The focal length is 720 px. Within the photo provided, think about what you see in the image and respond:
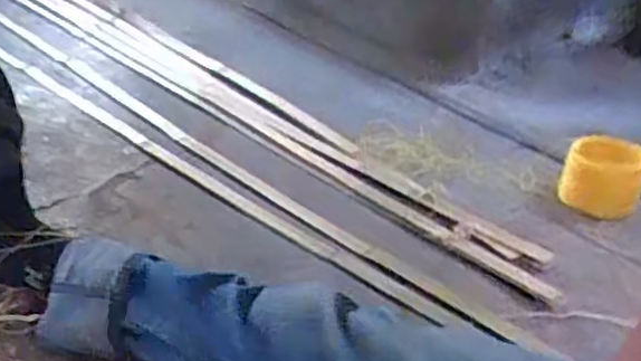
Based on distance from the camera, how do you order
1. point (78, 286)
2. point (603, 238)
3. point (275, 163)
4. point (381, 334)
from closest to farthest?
point (381, 334) < point (78, 286) < point (603, 238) < point (275, 163)

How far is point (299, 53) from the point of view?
167.1cm

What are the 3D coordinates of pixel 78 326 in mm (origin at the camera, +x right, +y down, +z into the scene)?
(-246, 149, 696)

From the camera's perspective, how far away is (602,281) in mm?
875

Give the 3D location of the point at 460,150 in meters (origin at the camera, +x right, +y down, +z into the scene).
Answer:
(0.211, -0.043, 1.173)

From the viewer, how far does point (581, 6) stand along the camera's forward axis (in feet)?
4.860

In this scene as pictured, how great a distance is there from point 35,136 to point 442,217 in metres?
0.633

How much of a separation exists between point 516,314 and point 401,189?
29.0 centimetres

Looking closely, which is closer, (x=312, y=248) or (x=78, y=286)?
(x=78, y=286)

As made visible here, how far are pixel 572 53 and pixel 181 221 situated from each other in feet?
2.887

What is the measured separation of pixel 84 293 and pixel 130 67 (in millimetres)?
762

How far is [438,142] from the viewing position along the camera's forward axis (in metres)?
1.176

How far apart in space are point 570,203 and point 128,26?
3.196ft

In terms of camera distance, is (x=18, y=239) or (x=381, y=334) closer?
(x=381, y=334)

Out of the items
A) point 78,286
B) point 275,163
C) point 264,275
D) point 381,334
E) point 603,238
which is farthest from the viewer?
point 275,163

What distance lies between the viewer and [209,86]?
1.331 meters

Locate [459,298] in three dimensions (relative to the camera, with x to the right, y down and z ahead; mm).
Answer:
(157, 139, 856)

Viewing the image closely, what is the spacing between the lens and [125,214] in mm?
980

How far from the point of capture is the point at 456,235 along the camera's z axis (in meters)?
0.948

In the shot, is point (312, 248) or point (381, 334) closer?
point (381, 334)

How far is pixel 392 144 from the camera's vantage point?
1.158 m

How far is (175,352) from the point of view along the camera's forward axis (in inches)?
24.39

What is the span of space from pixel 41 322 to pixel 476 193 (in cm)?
63.7
